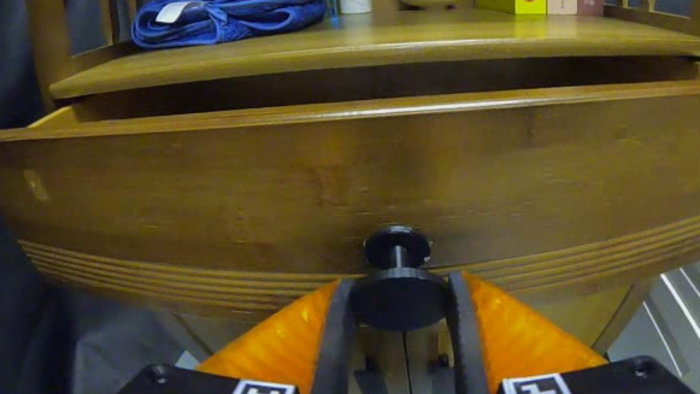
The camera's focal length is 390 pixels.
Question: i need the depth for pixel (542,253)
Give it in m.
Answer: It's 0.17 metres away.

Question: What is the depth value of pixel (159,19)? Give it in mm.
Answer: It's 328 millimetres away.

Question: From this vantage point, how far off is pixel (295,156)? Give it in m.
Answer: 0.15 metres, roughly.

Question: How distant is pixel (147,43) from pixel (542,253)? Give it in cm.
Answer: The distance is about 44 centimetres.

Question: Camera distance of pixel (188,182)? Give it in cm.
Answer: Estimated at 16 centimetres.

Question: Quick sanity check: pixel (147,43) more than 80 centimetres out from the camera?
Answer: no

